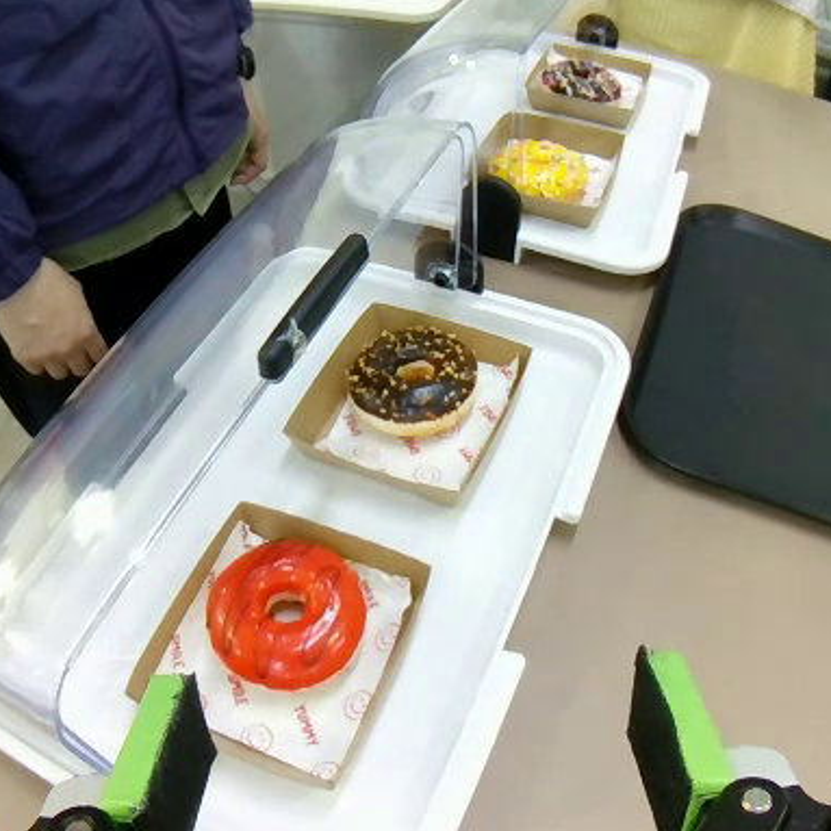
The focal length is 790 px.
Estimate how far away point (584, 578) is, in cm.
47.8
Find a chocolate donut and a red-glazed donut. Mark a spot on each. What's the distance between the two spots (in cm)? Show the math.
Chocolate donut: at (413, 378), depth ≈ 55.2 cm
Red-glazed donut: at (267, 649), depth ≈ 41.9 cm
Difference across the image ≈ 18.2 cm
Depth difference = 55.2 - 41.9 = 13.3 cm
Straight-line distance = sqrt(difference across the image^2 + depth difference^2) = sqrt(18.2^2 + 13.3^2) = 22.5 cm
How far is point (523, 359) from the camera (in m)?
0.564
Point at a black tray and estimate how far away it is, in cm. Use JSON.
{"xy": [780, 387], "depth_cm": 56.6}
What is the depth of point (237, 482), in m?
0.532
